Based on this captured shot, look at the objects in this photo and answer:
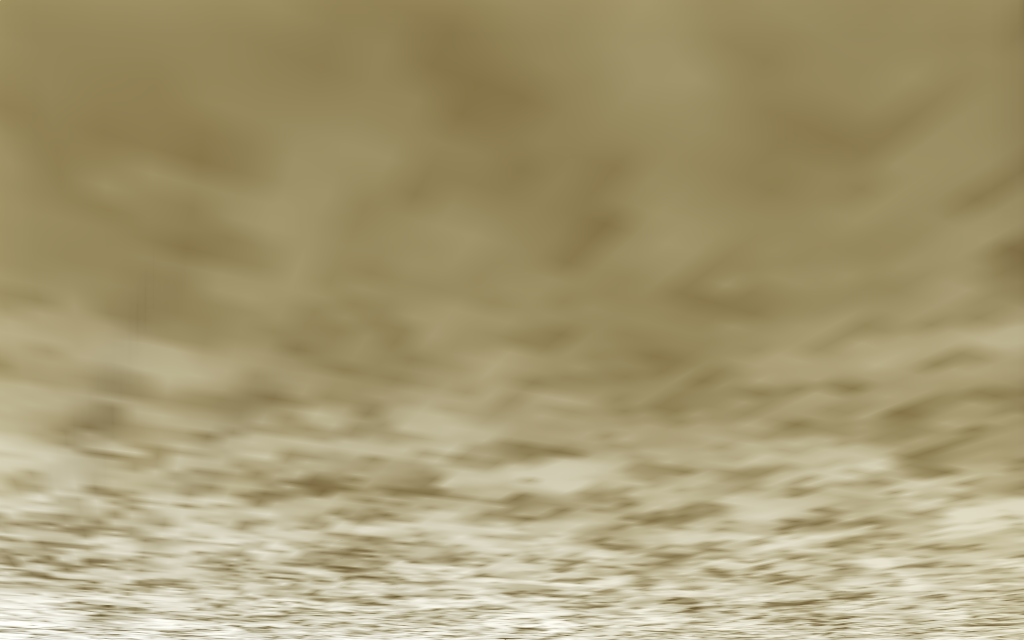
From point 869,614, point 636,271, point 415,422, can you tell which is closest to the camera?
point 636,271

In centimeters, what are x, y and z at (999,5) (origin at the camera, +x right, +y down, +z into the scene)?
(7.6, -4.9, 11.0)

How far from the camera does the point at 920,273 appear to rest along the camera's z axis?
178 millimetres

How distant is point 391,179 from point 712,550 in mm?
417

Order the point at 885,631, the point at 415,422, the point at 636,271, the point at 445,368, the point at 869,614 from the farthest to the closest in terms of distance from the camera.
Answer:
1. the point at 885,631
2. the point at 869,614
3. the point at 415,422
4. the point at 445,368
5. the point at 636,271

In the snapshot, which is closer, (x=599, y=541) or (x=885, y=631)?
(x=599, y=541)

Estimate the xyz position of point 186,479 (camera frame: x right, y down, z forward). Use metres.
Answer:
(-0.153, 0.075, 0.330)

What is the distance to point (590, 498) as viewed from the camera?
363 millimetres

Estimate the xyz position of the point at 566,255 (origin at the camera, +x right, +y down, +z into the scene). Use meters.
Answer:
(0.013, -0.016, 0.170)

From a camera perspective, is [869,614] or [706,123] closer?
[706,123]

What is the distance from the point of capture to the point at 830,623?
88.3cm

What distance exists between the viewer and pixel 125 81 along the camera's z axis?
123mm

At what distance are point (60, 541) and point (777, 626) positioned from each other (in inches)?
32.46

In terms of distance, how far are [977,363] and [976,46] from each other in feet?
0.464

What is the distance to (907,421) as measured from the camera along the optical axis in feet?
0.881

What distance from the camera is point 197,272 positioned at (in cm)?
17.6

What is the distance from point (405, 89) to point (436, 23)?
0.015 m

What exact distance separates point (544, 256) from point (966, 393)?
173 mm

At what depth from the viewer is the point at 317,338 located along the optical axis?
207 millimetres

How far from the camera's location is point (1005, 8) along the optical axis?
0.363ft

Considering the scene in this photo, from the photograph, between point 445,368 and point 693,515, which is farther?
point 693,515

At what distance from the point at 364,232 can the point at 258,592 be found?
0.578 m

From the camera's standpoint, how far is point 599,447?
29.3cm
